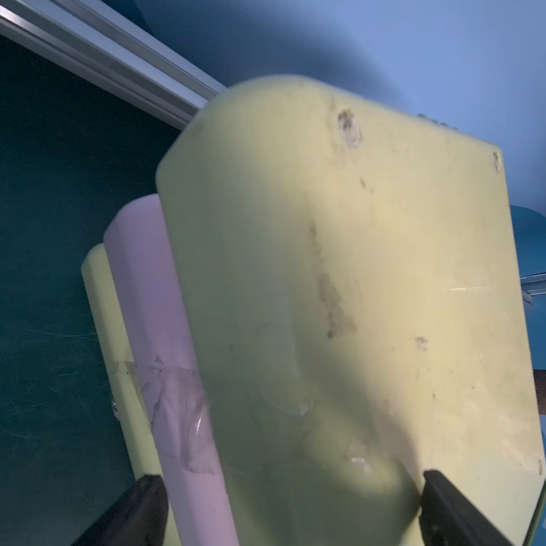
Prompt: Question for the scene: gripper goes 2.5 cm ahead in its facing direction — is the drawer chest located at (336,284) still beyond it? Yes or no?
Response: no

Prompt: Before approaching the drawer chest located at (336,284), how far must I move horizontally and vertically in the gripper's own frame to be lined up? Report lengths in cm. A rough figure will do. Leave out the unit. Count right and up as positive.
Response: 1, 5

